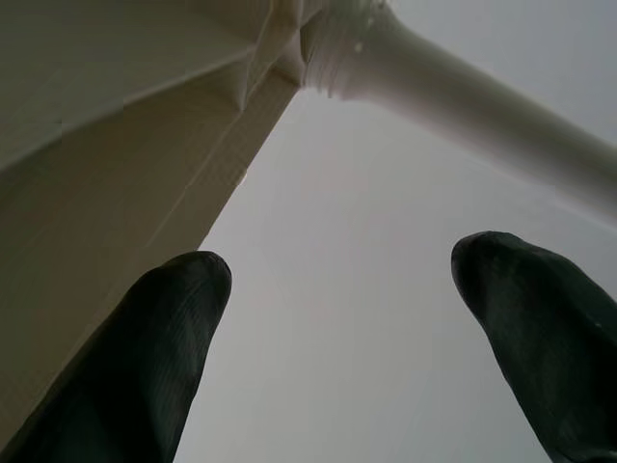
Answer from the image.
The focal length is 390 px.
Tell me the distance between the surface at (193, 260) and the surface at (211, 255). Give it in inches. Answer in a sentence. The Euclidean distance from the surface at (193, 260) to the surface at (211, 255) measures 0.4 inches.
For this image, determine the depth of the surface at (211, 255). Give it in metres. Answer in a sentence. Along the camera's viewing axis, the surface at (211, 255) is 0.094 metres out.
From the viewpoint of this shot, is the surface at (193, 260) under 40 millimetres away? Nope
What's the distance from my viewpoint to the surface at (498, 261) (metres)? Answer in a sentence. The camera is separated from the surface at (498, 261) by 0.082 metres.
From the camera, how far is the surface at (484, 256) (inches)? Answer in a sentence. The depth of the surface at (484, 256) is 3.5 inches.
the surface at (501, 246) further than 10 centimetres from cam Nope
